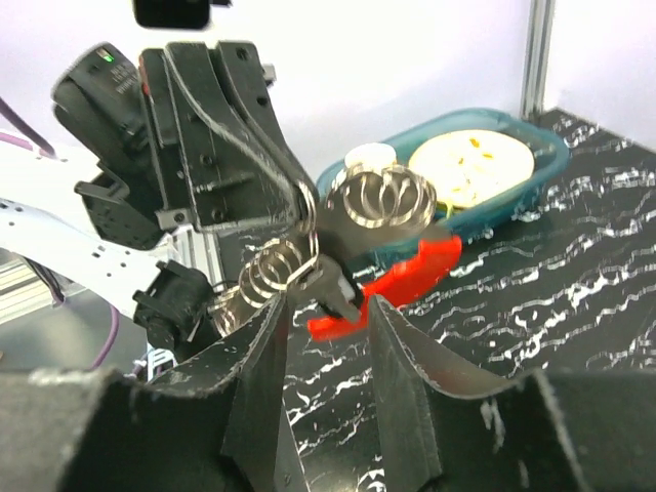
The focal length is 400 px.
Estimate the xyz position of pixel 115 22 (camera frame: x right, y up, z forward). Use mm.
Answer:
(-308, 324, 563)

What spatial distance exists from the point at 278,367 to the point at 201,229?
119 mm

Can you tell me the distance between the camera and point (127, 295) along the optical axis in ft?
1.437

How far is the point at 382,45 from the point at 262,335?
2.332ft

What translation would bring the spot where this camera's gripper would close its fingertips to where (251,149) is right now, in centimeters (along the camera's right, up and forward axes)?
(-3.4, 6.4, 2.9)

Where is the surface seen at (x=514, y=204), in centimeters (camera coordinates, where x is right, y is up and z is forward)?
(27.0, 6.8, 59.3)

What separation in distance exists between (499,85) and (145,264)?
2.476ft

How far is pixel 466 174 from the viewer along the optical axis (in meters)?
0.667

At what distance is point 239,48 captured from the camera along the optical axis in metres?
0.218

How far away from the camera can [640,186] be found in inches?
24.12

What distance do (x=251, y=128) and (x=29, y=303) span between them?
763 millimetres

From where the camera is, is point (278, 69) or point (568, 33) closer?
point (278, 69)

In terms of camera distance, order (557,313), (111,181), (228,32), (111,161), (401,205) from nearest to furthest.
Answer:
(401,205) < (111,161) < (111,181) < (557,313) < (228,32)

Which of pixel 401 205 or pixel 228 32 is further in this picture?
pixel 228 32

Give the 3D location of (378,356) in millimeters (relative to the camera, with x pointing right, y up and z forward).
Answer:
(14, -32, 120)

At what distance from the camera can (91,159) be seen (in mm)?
344

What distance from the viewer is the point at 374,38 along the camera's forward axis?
68.2 centimetres

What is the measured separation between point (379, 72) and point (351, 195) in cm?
64.0

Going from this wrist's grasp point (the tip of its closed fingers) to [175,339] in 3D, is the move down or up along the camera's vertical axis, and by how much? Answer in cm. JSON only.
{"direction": "down", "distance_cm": 8.4}

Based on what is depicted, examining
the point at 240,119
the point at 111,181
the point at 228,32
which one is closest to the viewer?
the point at 240,119

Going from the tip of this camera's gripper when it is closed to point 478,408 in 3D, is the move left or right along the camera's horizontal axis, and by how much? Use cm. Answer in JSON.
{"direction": "right", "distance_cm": 1.8}

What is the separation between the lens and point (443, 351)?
9.3 centimetres

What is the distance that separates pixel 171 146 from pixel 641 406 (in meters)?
0.222

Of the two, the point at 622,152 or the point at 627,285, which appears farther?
the point at 622,152

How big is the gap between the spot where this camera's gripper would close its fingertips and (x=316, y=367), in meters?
0.382

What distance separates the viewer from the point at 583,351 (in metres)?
0.447

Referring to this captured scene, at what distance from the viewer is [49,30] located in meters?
0.546
